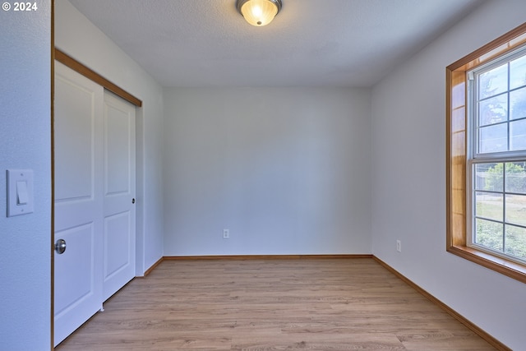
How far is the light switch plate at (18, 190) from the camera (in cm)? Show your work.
Endpoints: (20, 169), (20, 215)
Actual size ≈ 12.4 cm
Size in pixels = 215 − 169 = 46 px
Focal length ≈ 250 px
Distance = focal length × actual size / size in pixels = 250 × 12.4 / 46 = 67.4 cm
